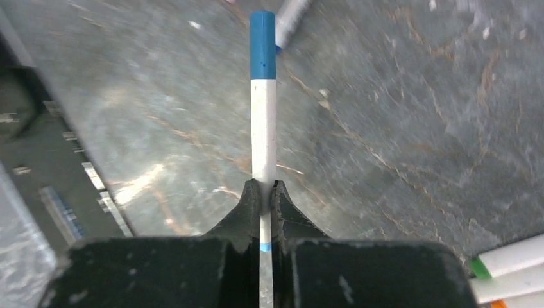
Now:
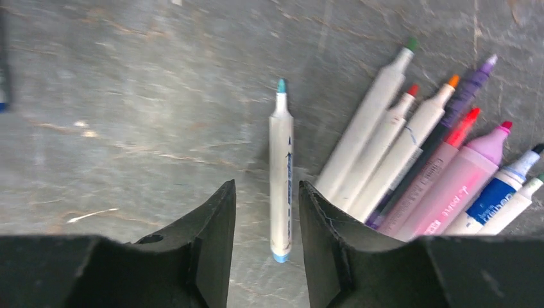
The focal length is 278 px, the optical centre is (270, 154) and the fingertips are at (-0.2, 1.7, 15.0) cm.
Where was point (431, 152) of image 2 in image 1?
out of view
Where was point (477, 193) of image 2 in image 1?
out of view
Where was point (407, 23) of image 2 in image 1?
out of view
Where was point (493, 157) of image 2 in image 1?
out of view
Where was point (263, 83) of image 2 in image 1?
[516, 146]
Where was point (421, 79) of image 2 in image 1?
out of view
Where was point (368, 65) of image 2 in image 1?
out of view
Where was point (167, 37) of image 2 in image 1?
[451, 60]
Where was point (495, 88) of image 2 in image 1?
out of view
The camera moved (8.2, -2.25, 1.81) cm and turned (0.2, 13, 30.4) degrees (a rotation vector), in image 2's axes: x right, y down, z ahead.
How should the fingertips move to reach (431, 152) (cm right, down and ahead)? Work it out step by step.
Match in image 1: out of view, so can't triangulate
Estimated depth ≈ 16.3 cm
Right of the camera = (x − centre x) × depth ÷ focal length = (431 − 270) × 16.3 ÷ 278 = 9.4 cm
Down from the camera = (y − centre y) × depth ÷ focal length = (152 − 154) × 16.3 ÷ 278 = -0.1 cm
From the fingertips = (right, down, depth) − fingertips = (9.4, -0.1, 16.3) − (-0.2, 1.7, 15.0) = (9.6, -1.8, 1.3) cm
Between the fingers? no
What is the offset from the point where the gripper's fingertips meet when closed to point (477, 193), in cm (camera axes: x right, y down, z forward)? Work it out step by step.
Match in image 1: out of view, so can't triangulate
Estimated depth ≈ 16.4 cm
Right of the camera ≈ 12.4 cm
Down from the camera ≈ 2.3 cm
From the fingertips = (right, down, depth) − fingertips = (12.4, 2.3, 16.4) − (-0.2, 1.7, 15.0) = (12.6, 0.6, 1.4) cm
Between the fingers? no
